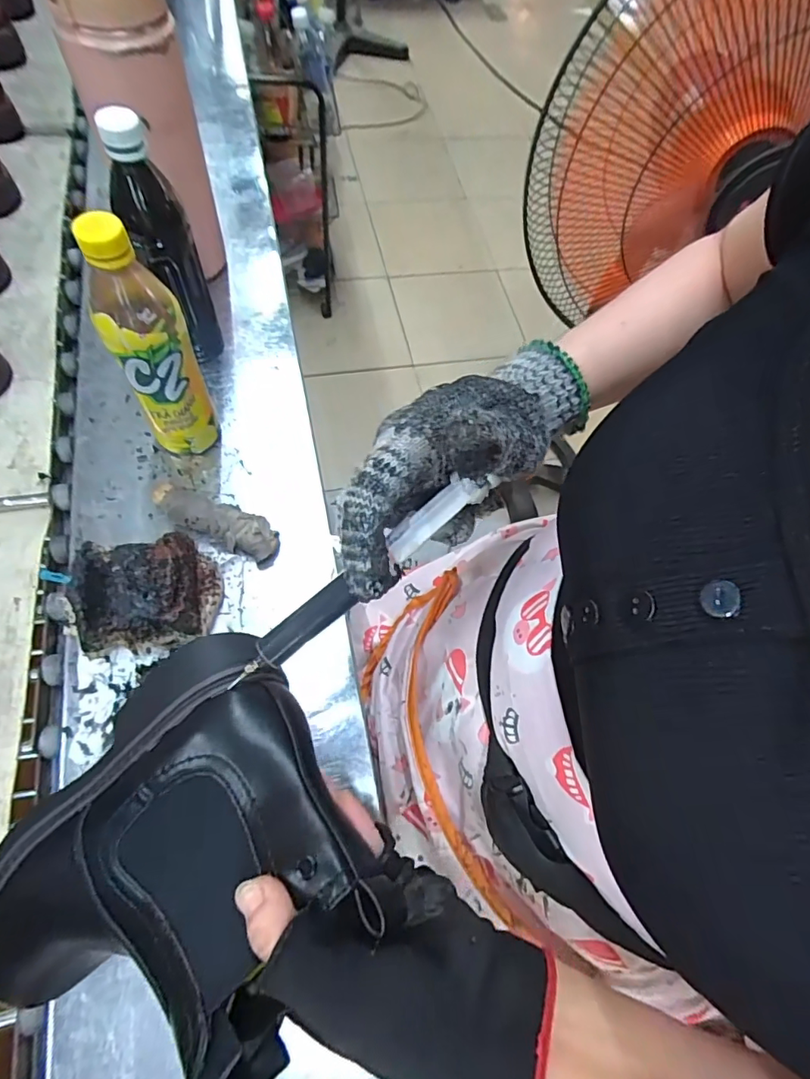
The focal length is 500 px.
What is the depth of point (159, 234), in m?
0.44
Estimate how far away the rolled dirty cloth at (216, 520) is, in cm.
45.3
